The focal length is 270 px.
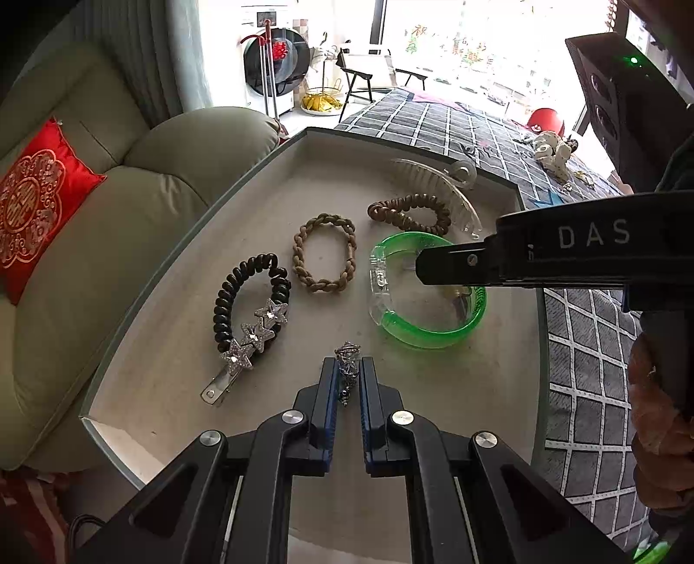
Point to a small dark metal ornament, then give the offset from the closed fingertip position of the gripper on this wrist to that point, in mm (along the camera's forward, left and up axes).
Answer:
(347, 353), offset (0, 1, 7)

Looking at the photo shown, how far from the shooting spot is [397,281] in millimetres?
161

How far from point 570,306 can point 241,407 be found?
0.815 ft

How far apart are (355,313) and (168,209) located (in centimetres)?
37.8

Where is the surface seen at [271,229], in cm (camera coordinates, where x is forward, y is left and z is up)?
(17.7, 5.4, 4.7)

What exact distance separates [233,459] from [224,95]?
42.81 inches

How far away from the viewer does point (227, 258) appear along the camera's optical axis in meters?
0.159

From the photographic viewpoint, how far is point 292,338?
0.451ft

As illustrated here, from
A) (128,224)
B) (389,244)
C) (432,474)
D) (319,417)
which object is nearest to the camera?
(432,474)

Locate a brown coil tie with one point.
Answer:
(411, 210)

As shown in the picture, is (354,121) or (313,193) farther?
(354,121)

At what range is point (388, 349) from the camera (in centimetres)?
13.8

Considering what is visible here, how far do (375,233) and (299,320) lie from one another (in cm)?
8.3

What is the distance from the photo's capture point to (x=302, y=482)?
100 mm

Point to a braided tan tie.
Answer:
[325,255]

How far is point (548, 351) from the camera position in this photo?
0.111 metres

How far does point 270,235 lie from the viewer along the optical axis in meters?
0.174

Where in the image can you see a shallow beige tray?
[182,346]

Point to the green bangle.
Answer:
(434,335)

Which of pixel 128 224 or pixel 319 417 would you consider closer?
pixel 319 417

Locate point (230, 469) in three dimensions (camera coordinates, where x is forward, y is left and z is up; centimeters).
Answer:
(6.2, 3.6, -5.2)

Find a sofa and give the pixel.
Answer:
[109,239]

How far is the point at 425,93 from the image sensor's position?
18.65 inches
